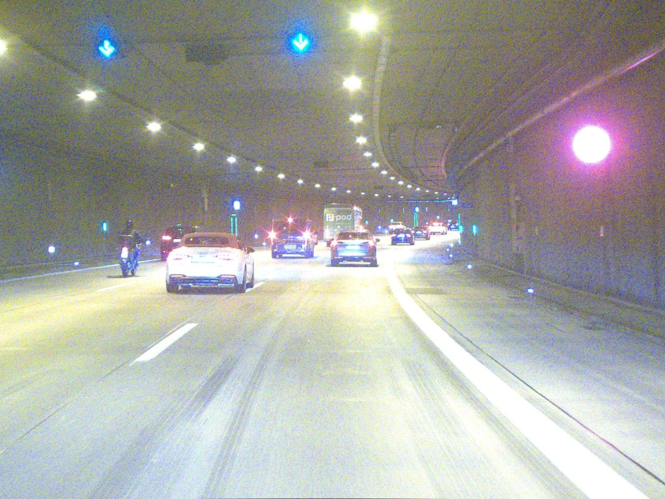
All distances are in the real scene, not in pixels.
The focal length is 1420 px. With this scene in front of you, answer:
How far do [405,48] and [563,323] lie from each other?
8.54 metres

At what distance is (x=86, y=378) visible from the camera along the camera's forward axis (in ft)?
45.9

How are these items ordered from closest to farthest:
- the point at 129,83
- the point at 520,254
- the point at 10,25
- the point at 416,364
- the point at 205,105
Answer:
1. the point at 416,364
2. the point at 10,25
3. the point at 129,83
4. the point at 205,105
5. the point at 520,254

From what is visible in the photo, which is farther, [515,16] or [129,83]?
[129,83]

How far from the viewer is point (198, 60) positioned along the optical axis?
30.2 m

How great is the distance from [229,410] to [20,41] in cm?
1539

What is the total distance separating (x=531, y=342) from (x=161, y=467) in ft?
35.1

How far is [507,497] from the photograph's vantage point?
812cm

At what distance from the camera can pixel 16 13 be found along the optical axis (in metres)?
24.1

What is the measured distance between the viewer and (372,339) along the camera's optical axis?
19174 mm

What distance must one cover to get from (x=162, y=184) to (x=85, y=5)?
162ft

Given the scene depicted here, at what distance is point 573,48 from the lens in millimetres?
30118

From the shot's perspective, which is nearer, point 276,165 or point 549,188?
point 549,188

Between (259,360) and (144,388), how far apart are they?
9.50ft

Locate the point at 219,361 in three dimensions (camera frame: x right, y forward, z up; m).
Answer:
(-1.26, 15.86, -1.23)

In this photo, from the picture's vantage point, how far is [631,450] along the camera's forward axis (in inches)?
387

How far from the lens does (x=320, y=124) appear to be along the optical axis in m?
50.6

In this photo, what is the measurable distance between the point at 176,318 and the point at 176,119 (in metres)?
22.5

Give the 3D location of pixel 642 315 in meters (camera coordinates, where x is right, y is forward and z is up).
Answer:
(5.00, 23.04, -1.06)

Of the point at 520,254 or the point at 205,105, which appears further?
the point at 520,254

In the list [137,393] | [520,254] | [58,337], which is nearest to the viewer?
[137,393]

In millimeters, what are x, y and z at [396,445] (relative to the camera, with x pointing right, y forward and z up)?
(453, 10056, -1373)

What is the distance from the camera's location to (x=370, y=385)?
45.3ft
